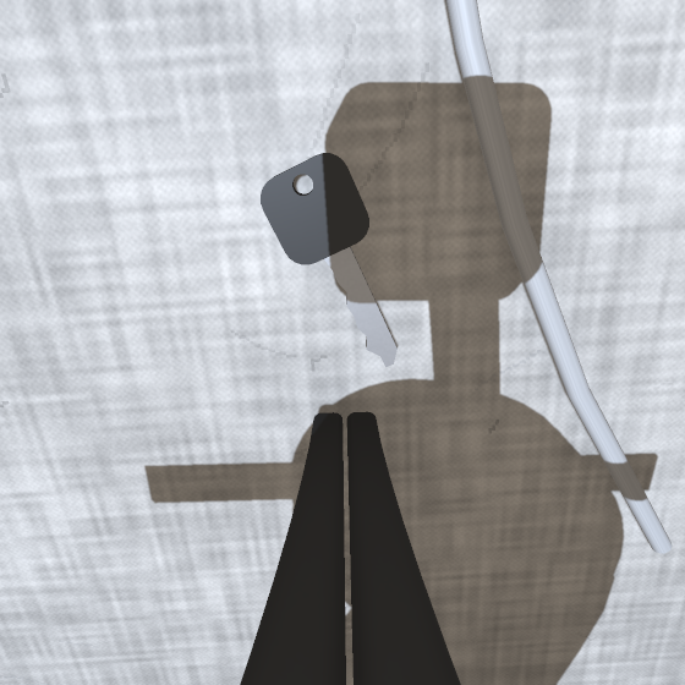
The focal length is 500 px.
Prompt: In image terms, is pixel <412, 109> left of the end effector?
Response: no

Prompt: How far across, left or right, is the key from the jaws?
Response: left: 0.3cm

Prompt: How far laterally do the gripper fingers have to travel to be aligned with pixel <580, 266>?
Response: right: 5.0cm

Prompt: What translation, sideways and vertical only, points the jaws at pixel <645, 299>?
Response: right: 6.6cm, up: 2.9cm

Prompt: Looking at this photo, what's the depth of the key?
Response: 10.0cm

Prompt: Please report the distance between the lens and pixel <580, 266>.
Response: 10.7cm

